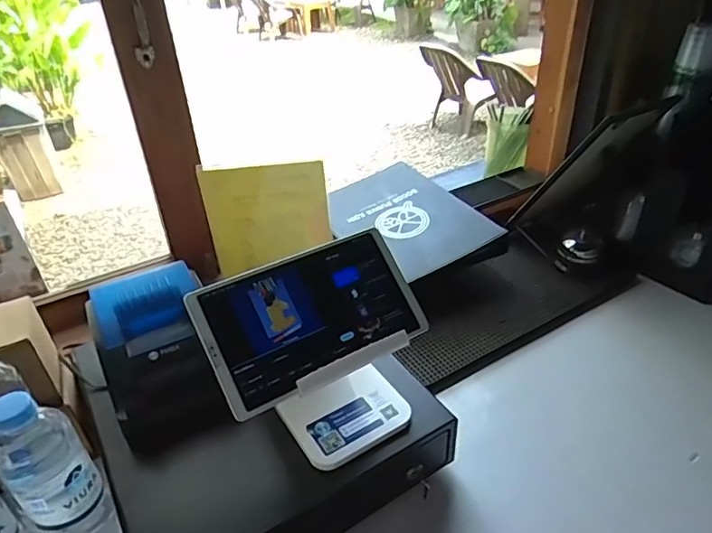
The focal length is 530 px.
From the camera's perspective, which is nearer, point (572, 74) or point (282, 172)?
point (282, 172)

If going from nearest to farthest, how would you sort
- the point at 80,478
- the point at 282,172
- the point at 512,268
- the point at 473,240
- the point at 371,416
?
the point at 80,478 → the point at 371,416 → the point at 282,172 → the point at 473,240 → the point at 512,268

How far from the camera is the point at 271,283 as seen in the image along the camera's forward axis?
505 millimetres

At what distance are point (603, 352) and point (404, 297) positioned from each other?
52.5 cm

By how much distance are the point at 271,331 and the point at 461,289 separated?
15.31 inches

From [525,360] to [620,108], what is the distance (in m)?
0.51

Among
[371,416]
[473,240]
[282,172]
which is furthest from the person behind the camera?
[473,240]

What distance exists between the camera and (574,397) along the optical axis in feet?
2.91

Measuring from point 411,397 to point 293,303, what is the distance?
17.9cm

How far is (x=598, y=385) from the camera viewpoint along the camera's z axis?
0.88m

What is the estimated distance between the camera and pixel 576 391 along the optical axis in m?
0.89

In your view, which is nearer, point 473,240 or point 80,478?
point 80,478

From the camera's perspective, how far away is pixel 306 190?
0.65 metres

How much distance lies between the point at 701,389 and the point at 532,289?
303mm

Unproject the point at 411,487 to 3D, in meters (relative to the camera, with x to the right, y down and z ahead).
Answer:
(0.060, 0.239, 0.570)

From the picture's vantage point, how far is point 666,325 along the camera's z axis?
85.6 cm

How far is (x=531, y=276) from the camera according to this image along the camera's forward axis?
932 mm

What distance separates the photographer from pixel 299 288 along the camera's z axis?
50.9 cm

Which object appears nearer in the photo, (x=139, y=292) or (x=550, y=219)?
(x=139, y=292)

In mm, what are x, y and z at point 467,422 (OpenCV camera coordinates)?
(181, 254, 855)

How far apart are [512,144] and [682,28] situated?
0.36 metres

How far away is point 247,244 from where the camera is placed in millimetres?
674

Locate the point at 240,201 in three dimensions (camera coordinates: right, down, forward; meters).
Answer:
(-0.141, -0.080, 0.650)
